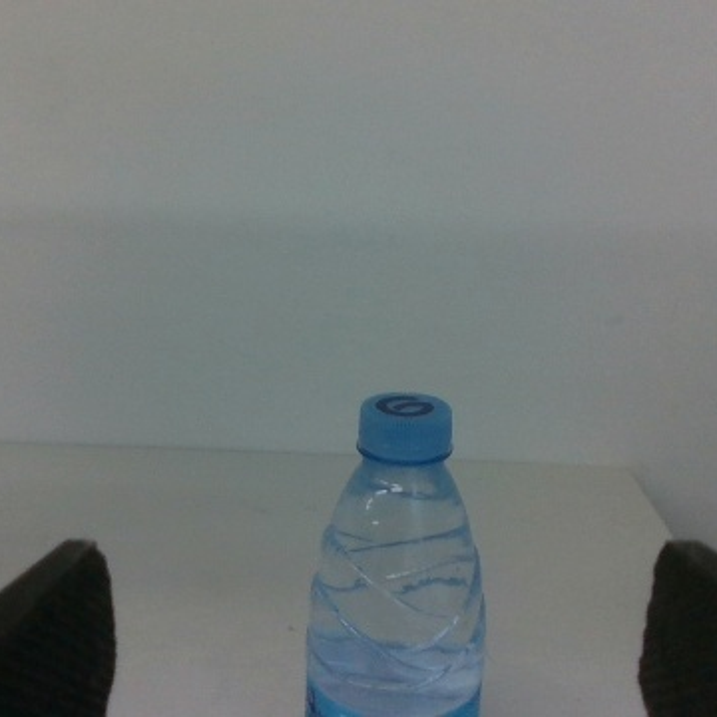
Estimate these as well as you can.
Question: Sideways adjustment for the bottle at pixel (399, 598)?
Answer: 15 millimeters right

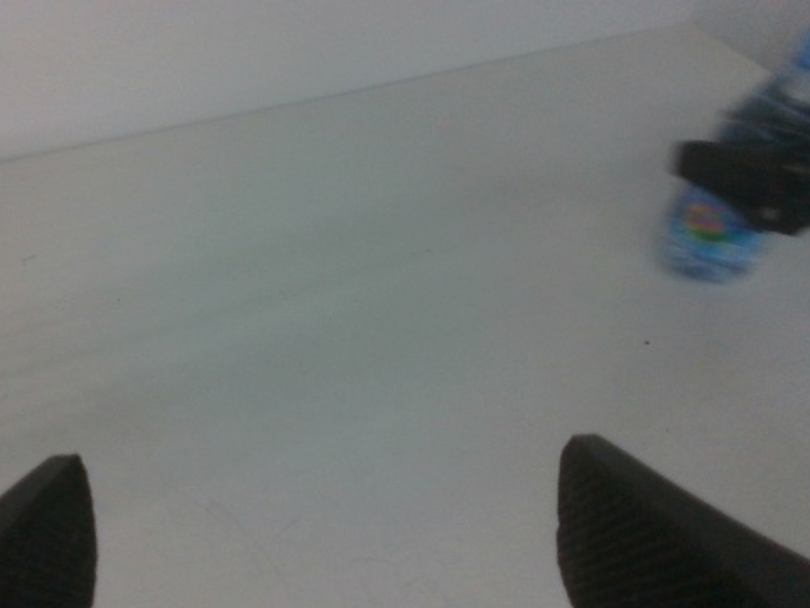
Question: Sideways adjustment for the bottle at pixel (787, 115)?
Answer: 276 millimeters right

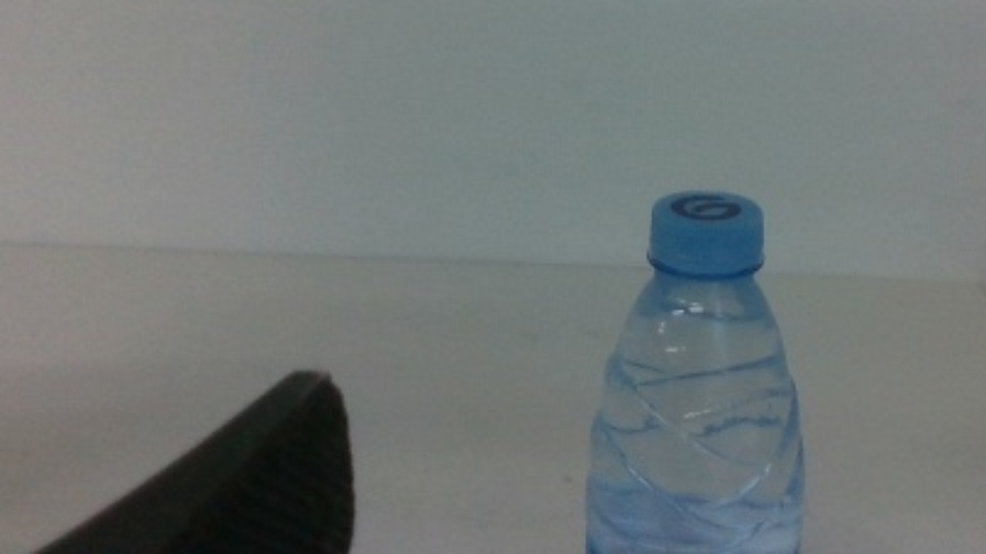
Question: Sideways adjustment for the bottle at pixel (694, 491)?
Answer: 13 millimeters right

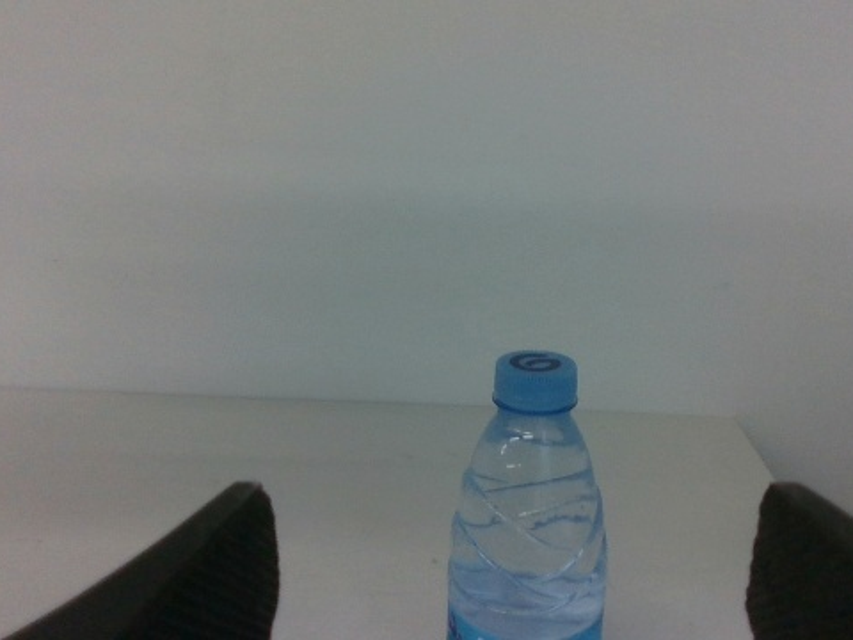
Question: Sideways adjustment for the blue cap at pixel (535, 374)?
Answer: 16 millimeters right

